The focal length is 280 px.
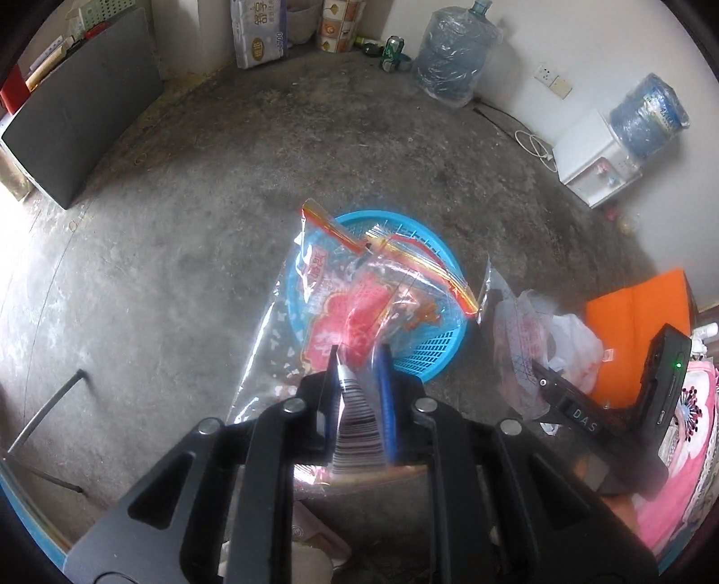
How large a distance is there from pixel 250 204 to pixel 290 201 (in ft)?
0.320

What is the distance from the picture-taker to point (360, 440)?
0.095 meters

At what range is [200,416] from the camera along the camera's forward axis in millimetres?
447

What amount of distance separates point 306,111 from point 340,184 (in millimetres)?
307

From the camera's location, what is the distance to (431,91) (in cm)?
86.5

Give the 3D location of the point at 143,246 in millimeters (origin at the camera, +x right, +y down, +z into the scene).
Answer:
(-523, -95, 504)

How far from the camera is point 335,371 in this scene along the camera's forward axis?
0.098 metres

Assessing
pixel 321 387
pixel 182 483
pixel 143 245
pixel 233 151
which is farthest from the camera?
pixel 233 151

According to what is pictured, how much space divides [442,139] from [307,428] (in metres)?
0.945

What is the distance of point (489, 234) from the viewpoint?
0.726 metres

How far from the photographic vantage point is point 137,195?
527 mm

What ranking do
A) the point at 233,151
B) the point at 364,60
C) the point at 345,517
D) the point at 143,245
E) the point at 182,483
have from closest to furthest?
the point at 182,483 → the point at 345,517 → the point at 143,245 → the point at 233,151 → the point at 364,60

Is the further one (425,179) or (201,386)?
(425,179)

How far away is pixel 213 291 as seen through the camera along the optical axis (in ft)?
1.714

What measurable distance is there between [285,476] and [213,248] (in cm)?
59.8

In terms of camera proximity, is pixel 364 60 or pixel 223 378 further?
pixel 364 60

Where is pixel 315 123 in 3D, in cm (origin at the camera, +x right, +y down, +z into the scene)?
(-13.7, -47.7, 70.5)

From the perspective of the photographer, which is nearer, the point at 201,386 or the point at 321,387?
the point at 321,387

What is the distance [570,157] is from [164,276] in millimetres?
1527

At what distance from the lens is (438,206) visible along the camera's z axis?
70.9cm

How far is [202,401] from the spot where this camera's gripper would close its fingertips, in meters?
0.500

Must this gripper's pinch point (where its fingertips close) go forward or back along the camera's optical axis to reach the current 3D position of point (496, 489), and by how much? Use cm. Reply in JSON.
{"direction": "back", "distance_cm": 7.8}

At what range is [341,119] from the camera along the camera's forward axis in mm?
731

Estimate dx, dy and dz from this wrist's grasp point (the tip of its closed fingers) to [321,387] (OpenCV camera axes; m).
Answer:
(-0.013, -0.001, -0.043)

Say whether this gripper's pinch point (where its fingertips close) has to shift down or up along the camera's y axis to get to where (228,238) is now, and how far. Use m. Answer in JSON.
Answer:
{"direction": "up", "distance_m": 0.141}

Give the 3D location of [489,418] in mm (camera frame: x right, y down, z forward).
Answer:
(313, 324, 575)

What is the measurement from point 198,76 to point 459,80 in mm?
997
